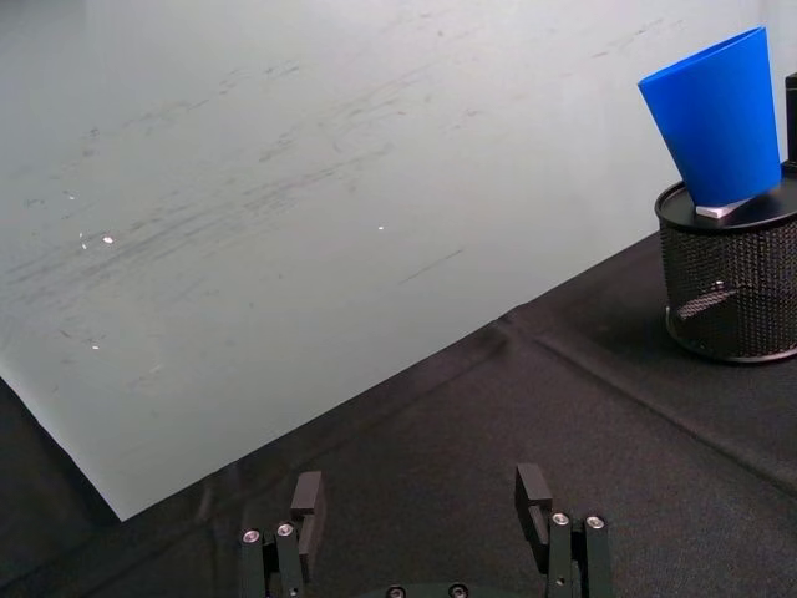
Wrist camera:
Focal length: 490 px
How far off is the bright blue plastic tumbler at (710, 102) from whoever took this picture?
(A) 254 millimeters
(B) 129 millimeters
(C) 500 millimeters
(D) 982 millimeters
A
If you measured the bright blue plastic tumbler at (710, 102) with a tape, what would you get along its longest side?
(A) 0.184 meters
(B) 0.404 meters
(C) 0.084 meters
C
